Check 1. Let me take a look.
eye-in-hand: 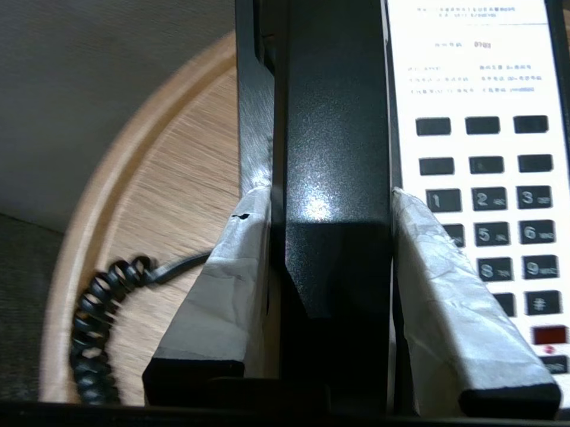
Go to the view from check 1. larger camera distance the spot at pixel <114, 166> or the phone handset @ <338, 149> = the spot at pixel <114, 166>
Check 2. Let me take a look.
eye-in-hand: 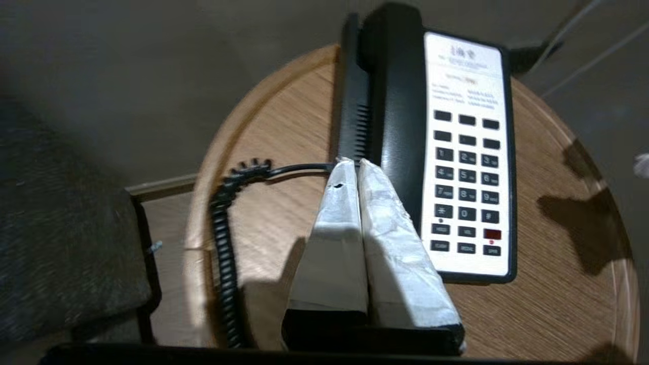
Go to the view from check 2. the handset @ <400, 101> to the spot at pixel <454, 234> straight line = 4.4 inches
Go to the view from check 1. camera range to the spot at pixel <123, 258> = 8.1 inches
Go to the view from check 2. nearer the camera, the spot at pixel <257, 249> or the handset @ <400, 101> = the handset @ <400, 101>
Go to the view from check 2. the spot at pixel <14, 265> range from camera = 11.4 inches
